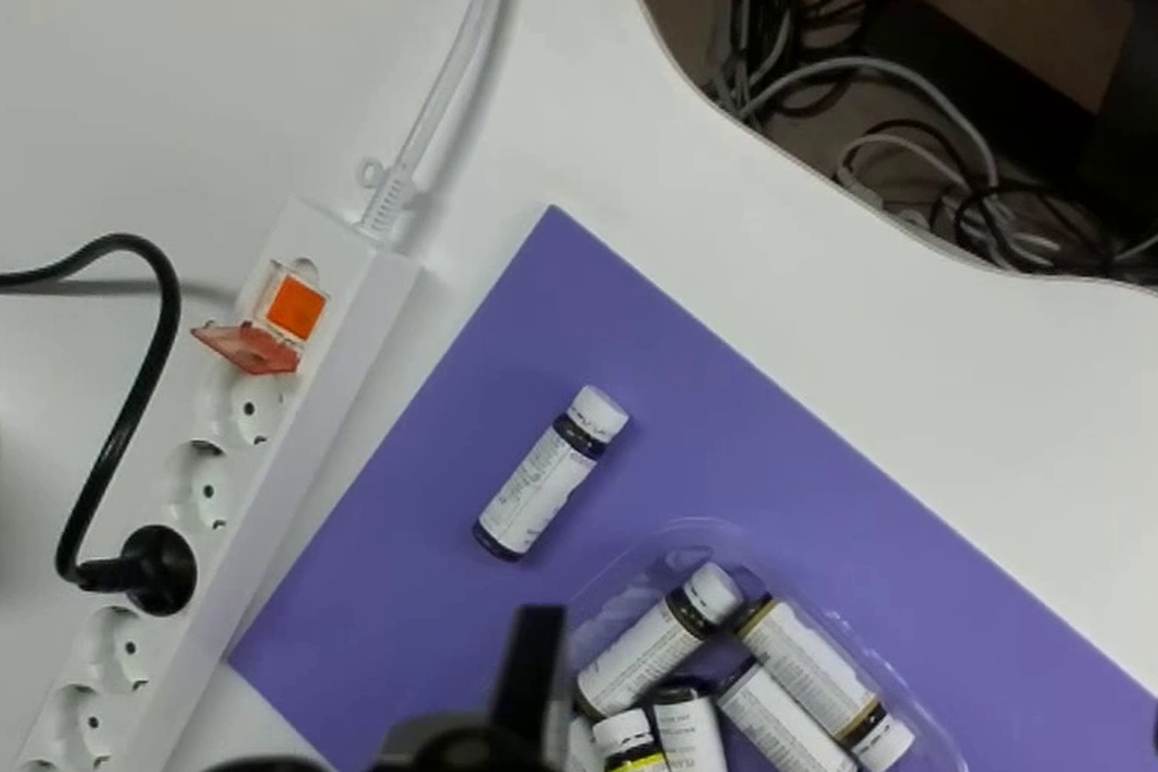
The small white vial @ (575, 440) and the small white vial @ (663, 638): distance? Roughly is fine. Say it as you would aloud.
three inches
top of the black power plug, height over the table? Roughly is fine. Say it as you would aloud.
three inches
